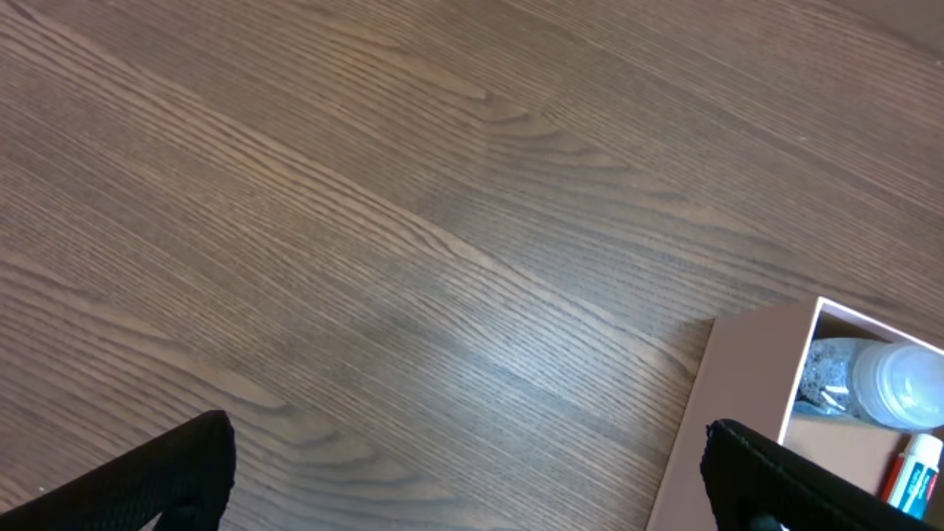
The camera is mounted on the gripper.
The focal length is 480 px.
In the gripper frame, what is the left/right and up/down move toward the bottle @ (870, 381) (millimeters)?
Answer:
right by 202 / down by 86
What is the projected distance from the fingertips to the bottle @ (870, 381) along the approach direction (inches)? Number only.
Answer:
4.8
